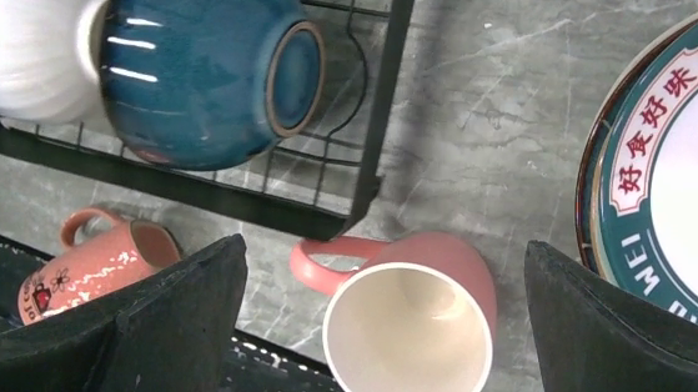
With zero at the image's left edge, would a horizontal ruler reading at the smaller mug at (130, 251) exceed one at the pink mug at (410, 320)?
=> No
For someone standing behind the camera and facing the same way, is the smaller mug at (130, 251) to their left or right of the pink mug at (410, 320)?
=> Left
Would a line sliding down from the top of the photo reach the smaller mug at (130, 251) before the pink mug at (410, 320)?
=> Yes
If this image were a map with north pointing down, which of the pink mug at (410, 320) or the smaller mug at (130, 251) would lie further north?
=> The pink mug
